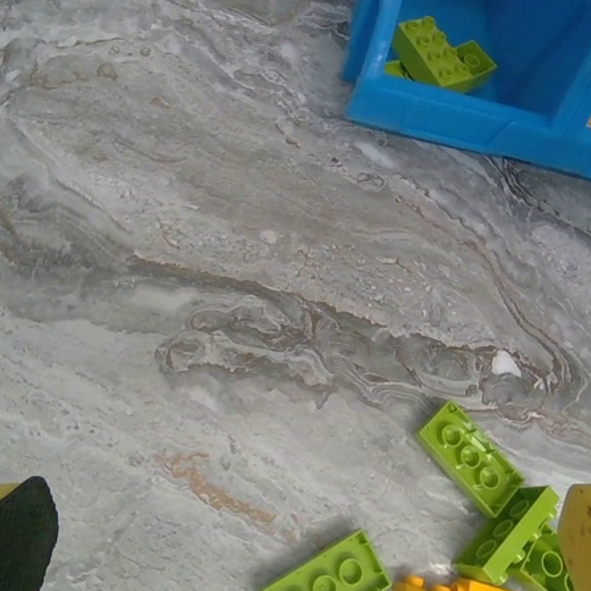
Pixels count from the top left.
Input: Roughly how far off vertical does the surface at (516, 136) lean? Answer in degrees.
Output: 1
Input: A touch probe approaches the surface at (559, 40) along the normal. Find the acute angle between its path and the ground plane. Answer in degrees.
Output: 1
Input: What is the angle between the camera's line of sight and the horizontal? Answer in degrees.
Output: 62
